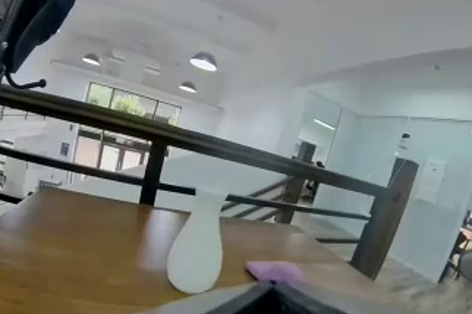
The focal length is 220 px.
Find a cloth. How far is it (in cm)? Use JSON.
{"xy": [276, 273], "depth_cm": 50.7}
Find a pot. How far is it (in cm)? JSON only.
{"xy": [197, 250], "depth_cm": 37.7}
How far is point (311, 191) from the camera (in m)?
4.560
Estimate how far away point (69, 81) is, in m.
4.817
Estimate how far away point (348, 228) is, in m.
4.096
